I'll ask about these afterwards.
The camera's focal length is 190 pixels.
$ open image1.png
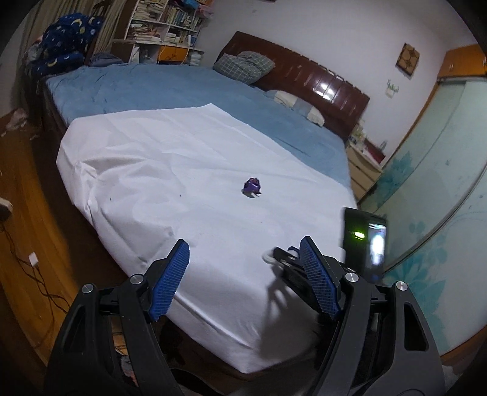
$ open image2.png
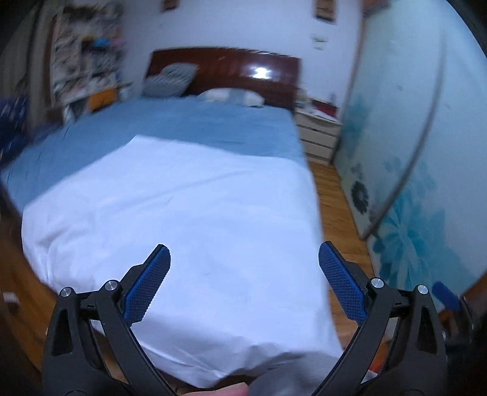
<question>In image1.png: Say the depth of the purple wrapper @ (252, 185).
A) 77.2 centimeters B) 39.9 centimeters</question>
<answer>B)</answer>
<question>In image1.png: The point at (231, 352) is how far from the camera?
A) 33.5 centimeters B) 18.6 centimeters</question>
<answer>B)</answer>
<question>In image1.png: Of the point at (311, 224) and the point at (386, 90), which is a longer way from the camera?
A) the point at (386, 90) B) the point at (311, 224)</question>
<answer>A)</answer>
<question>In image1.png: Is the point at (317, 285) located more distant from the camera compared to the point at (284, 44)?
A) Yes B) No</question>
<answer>B)</answer>
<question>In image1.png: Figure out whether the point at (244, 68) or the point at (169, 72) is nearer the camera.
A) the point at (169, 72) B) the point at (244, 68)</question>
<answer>A)</answer>
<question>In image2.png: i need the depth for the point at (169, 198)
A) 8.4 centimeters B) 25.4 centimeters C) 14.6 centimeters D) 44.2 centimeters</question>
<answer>D)</answer>
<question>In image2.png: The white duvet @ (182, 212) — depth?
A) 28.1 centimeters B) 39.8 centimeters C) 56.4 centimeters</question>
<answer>B)</answer>
